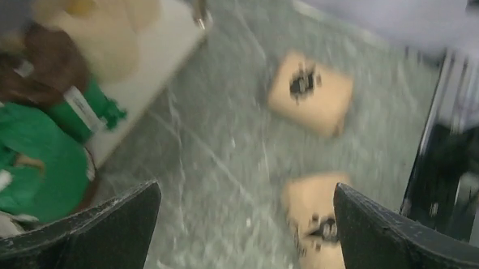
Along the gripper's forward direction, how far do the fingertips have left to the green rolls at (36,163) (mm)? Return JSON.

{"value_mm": 114}

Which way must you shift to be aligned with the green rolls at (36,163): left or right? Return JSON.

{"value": "left"}

